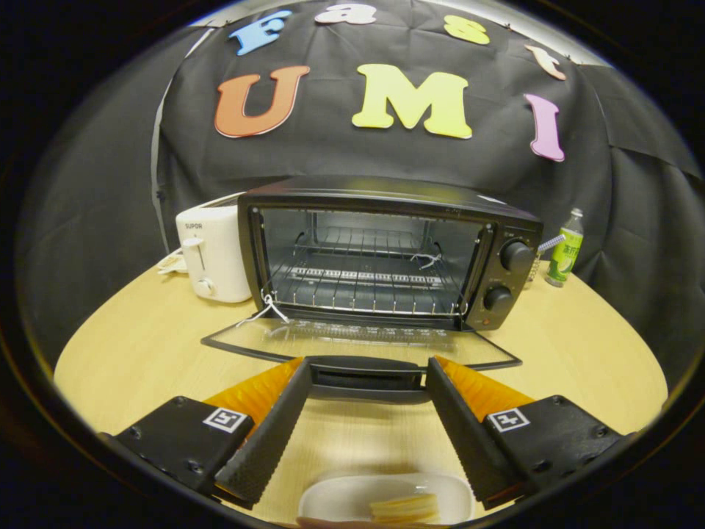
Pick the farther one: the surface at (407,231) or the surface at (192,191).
The surface at (192,191).
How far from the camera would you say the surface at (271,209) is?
0.207 m.
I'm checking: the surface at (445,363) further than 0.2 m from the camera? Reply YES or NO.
NO.
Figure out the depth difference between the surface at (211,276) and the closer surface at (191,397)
0.119 m.
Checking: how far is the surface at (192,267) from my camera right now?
0.285 m.
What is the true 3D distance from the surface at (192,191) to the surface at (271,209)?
0.645 m.
